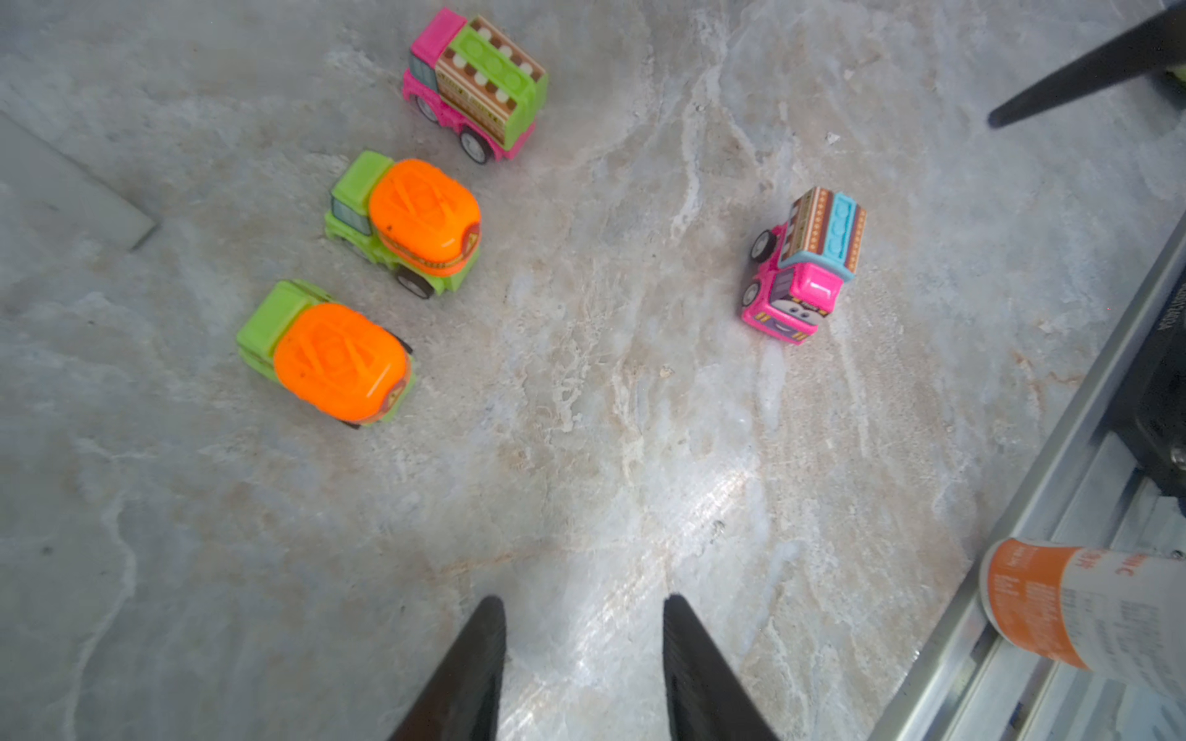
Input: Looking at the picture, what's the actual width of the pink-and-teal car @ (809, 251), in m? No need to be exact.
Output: 0.04 meters.
